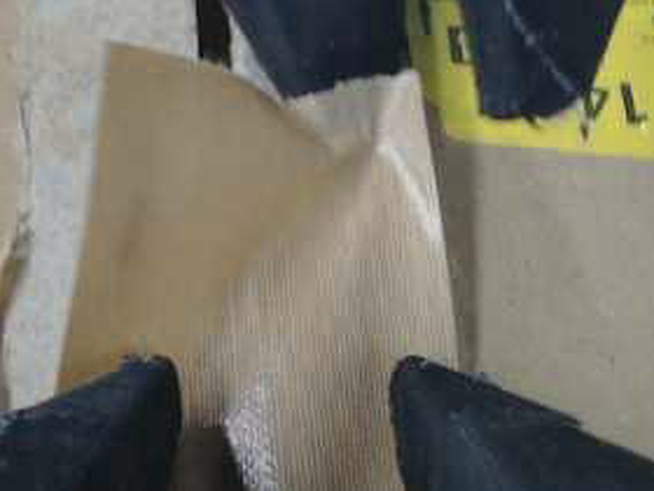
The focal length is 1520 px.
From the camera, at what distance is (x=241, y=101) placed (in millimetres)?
191

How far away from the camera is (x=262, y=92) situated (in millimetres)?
193

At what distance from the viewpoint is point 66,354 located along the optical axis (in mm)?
173

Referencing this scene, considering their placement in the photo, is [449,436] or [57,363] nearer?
[449,436]

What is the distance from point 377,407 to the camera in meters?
0.172

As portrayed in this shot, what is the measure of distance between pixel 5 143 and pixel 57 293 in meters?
0.025

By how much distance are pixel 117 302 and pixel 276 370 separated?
0.80 inches

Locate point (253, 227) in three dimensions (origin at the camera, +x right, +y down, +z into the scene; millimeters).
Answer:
(-9, -2, 184)

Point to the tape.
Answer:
(253, 452)

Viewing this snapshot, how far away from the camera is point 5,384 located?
0.175 meters

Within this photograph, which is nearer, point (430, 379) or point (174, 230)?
point (430, 379)

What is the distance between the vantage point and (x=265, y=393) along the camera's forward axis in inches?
6.76

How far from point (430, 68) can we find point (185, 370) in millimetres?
57

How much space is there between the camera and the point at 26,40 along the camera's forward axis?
0.667 ft

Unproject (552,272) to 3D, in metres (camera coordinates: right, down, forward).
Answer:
(0.028, 0.003, 0.190)

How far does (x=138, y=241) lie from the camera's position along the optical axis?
0.180m

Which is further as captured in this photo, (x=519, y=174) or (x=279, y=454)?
(x=519, y=174)

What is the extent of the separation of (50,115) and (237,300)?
38 millimetres
